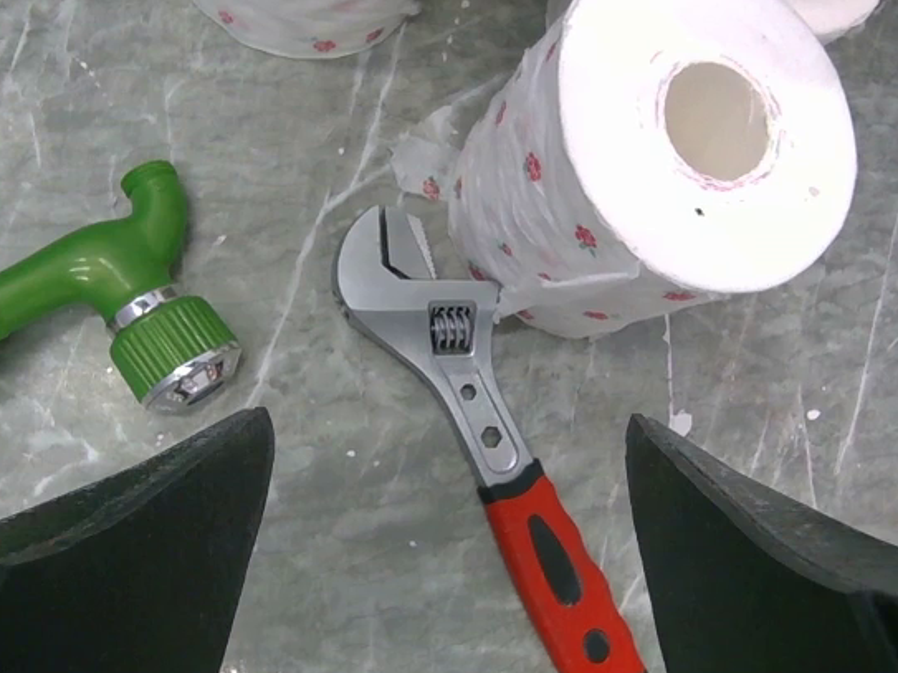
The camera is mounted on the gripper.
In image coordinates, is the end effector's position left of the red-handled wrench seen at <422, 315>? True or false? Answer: False.
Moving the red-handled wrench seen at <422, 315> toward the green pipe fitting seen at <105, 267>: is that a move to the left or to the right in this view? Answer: left
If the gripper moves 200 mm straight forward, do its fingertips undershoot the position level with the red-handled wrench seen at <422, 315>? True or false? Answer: False.
